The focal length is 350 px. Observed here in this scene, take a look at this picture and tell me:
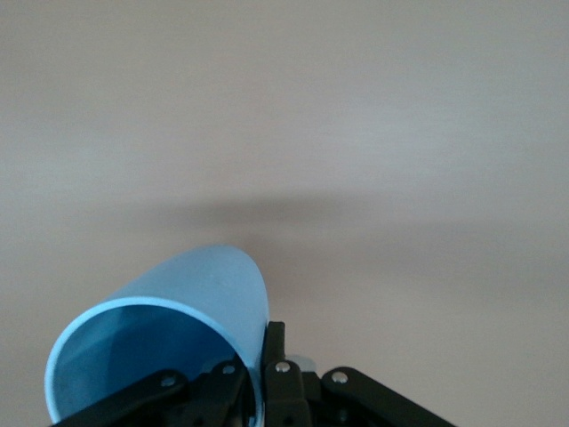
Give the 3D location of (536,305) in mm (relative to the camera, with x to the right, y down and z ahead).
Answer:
(252, 91, 343)

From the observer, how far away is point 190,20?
14.07 inches

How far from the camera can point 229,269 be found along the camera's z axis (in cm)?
16.5

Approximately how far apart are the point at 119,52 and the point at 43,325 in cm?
34.5

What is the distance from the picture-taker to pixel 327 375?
0.11 meters

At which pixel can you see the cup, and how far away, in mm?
(170, 337), 182 mm

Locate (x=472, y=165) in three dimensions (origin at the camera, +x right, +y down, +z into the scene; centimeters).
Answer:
(18.3, -4.8, 33.6)

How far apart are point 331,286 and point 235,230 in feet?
0.40

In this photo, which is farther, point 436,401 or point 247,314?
point 436,401

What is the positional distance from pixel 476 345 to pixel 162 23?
1.556 ft

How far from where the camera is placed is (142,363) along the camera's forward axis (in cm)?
16.3

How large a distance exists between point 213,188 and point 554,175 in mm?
340

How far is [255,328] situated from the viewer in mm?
136

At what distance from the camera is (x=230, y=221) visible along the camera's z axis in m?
0.38

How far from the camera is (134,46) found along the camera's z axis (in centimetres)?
36.9

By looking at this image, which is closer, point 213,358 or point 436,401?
point 213,358

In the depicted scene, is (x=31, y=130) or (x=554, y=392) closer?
(x=554, y=392)

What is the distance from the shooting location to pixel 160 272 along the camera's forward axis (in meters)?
0.14
